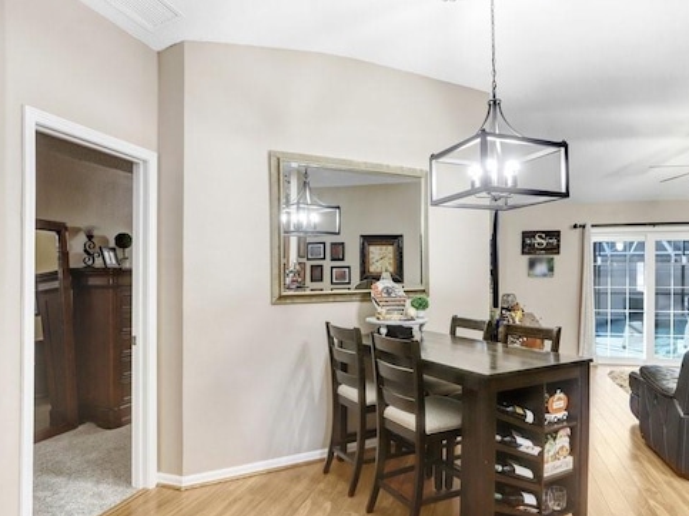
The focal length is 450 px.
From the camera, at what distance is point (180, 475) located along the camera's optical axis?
2642mm

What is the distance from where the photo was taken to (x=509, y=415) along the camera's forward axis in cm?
193

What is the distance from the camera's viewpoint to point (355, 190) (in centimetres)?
311

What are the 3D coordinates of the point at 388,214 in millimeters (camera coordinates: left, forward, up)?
(-322, 3177, 308)

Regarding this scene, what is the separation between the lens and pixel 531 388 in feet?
6.66

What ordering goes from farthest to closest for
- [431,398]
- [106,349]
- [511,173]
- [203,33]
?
1. [106,349]
2. [203,33]
3. [431,398]
4. [511,173]

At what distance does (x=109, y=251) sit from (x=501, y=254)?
4.86 m

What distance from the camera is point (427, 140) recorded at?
3307mm

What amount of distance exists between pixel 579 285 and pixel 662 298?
1.14 meters

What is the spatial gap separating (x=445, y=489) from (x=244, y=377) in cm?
136

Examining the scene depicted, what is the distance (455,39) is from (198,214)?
1.92 m

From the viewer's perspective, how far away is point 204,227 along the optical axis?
272cm

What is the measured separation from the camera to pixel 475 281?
3.42 m

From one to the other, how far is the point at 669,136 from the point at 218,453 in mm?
4966

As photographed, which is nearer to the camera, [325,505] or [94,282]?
[325,505]

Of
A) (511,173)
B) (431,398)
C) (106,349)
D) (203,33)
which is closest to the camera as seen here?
(511,173)

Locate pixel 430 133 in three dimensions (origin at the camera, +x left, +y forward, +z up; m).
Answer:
(-0.64, 3.32, 0.93)

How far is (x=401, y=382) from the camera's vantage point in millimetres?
2087

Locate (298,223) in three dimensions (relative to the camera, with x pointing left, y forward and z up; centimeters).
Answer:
(29, 295, 23)

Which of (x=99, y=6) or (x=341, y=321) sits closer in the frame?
(x=99, y=6)

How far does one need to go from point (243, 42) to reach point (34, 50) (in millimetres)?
1108

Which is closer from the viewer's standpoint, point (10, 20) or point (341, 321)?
point (10, 20)

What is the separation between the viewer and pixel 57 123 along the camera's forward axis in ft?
7.24
